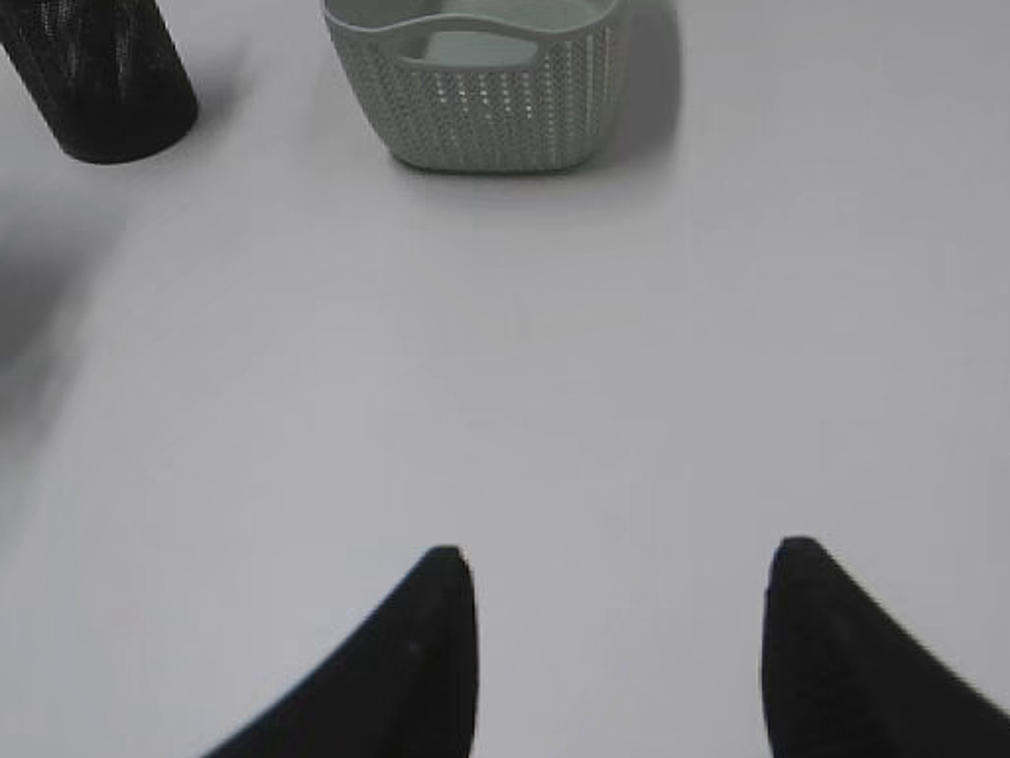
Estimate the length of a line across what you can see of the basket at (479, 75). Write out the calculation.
Real span ≈ 13.4 cm
Edge pixels: (347, 74), (623, 74)
Span in pixels = 623 − 347 = 276 px
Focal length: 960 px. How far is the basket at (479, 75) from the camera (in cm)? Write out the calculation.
Depth = focal length × real span ÷ span in pixels = 960 × 13.4 ÷ 276 = 46.6 cm
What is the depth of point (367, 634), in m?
0.094
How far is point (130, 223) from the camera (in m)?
0.495
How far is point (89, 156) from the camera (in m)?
0.528
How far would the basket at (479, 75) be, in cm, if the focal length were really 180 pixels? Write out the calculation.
Depth = focal length × real span ÷ span in pixels = 180 × 13.4 ÷ 276 = 8.7 cm
